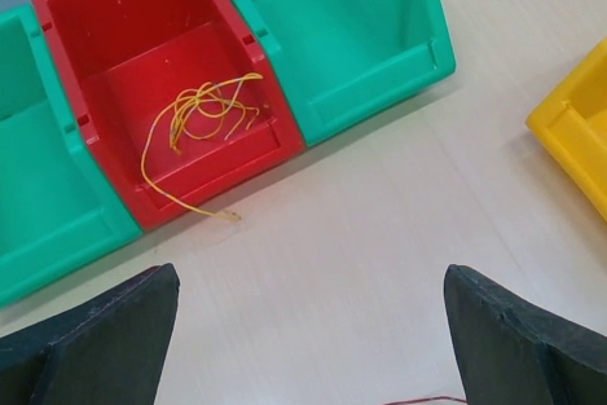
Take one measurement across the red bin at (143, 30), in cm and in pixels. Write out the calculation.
Physical size ≈ 11.9 cm
Edges: (78, 121), (251, 34)
Size in pixels = √((251 - 78)² + (121 - 34)²) = 194 px
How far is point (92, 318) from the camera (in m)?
0.101
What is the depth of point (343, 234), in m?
0.341
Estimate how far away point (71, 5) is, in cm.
36.2
